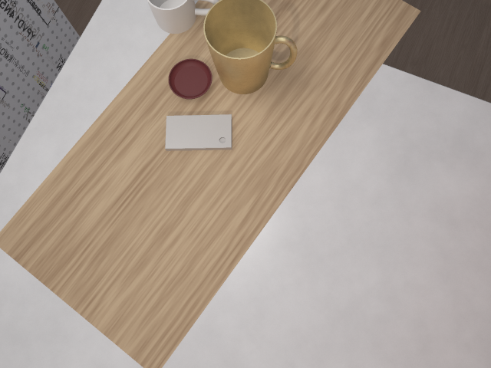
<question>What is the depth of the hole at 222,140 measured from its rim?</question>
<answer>0.4 cm</answer>
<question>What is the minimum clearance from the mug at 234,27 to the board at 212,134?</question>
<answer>3.8 cm</answer>
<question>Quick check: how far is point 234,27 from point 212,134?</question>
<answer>15.9 cm</answer>
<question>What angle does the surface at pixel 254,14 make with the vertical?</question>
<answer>4°</answer>
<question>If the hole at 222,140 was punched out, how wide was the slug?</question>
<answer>1.0 cm</answer>
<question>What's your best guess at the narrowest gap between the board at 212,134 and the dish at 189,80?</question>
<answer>2.6 cm</answer>
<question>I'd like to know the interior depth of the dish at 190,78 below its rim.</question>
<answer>0.8 cm</answer>
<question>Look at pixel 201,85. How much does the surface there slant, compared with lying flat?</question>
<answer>1°</answer>
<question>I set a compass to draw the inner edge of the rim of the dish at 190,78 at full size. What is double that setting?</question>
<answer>6.5 cm</answer>
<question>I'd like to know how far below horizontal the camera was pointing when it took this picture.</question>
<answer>76°</answer>
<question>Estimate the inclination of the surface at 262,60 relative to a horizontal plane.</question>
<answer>86°</answer>
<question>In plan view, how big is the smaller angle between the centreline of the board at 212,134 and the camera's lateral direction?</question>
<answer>0°</answer>
